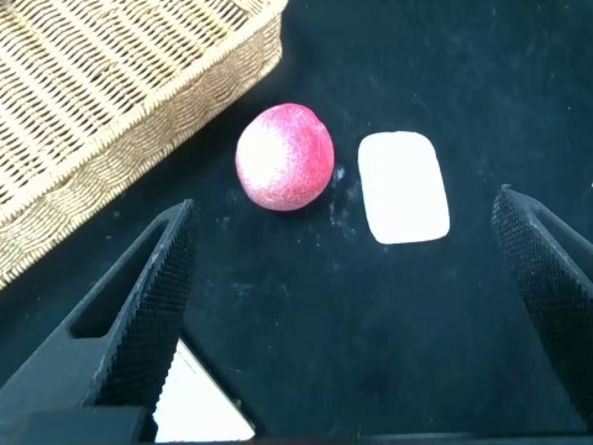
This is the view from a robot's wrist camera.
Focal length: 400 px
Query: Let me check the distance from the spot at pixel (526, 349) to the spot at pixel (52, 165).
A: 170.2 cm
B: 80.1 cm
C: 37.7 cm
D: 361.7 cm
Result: C
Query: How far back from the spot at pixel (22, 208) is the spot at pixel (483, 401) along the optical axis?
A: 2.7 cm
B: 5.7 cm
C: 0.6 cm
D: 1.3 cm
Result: B
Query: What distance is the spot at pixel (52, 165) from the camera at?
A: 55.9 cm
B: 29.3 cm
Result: B
